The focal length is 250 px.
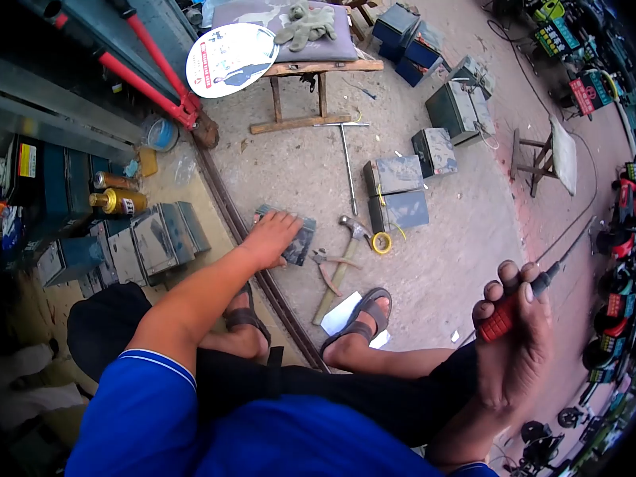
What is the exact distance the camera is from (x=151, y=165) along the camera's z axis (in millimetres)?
623

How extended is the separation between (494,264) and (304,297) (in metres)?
0.766

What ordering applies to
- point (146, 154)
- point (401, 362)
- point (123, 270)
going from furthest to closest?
point (146, 154), point (123, 270), point (401, 362)

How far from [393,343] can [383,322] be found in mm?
129

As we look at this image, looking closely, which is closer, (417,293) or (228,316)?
(228,316)

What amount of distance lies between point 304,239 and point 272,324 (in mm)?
292

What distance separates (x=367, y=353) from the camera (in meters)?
0.517

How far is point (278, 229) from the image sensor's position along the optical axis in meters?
0.514

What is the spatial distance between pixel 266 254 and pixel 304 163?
33.9 centimetres

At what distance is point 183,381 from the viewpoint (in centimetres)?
18.4

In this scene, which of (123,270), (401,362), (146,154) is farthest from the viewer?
(146,154)

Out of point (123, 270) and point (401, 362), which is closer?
point (401, 362)

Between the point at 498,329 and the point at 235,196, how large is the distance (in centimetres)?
66.5

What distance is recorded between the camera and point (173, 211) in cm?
53.3

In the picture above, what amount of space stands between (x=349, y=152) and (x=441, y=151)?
0.296 m

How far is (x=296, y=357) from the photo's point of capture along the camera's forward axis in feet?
2.265

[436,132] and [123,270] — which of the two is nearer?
[123,270]

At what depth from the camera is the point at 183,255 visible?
20.24 inches

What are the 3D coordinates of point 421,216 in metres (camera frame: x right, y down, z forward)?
(0.295, -0.059, 0.654)

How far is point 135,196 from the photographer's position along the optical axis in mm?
595

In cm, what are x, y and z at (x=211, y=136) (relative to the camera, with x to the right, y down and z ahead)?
(-29.6, -28.3, 59.1)

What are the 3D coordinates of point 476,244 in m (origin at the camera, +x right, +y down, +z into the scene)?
(0.597, 0.029, 0.785)

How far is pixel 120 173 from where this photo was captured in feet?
1.916
